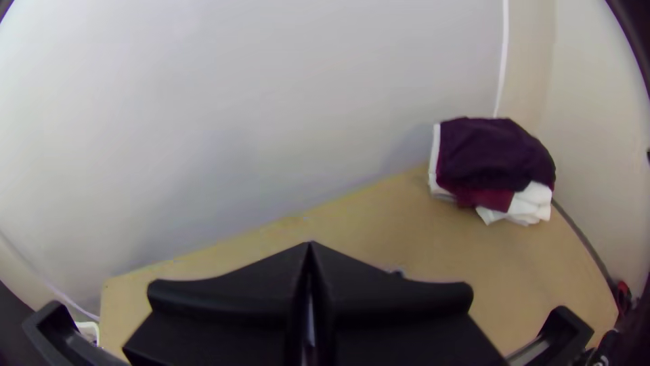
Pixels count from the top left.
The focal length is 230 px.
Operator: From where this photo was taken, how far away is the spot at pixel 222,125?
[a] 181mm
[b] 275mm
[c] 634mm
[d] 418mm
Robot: d
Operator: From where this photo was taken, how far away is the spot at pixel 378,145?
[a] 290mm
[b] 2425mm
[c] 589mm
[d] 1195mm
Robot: c
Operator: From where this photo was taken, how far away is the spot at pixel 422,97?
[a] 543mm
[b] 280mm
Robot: a
